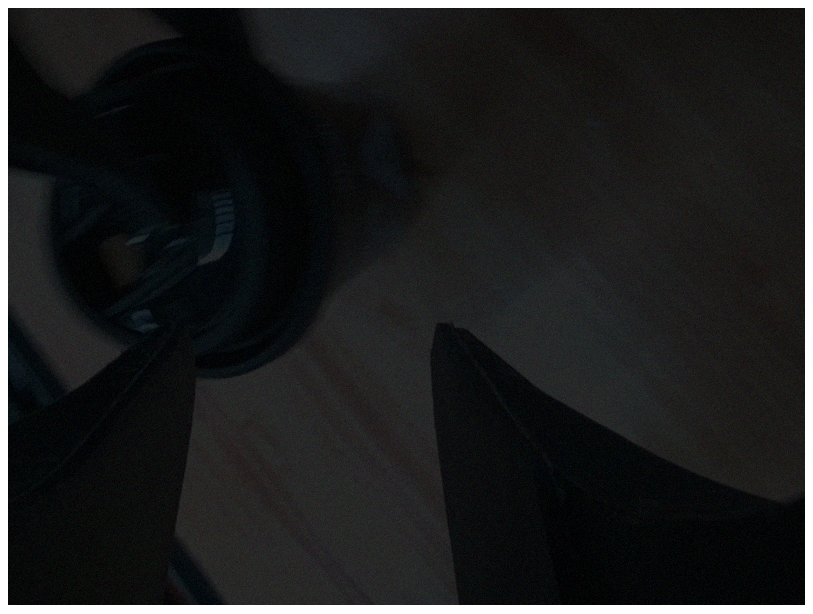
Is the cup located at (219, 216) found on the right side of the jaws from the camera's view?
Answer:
Nope
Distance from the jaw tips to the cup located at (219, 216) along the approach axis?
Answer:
About 0.042 meters, forward only.
